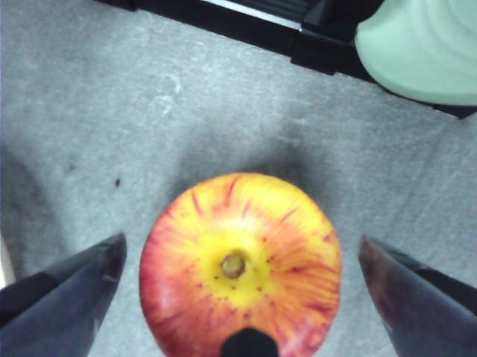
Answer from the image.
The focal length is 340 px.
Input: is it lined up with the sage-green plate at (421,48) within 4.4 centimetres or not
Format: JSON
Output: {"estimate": false}
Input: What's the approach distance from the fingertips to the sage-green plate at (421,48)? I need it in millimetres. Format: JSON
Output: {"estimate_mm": 15}
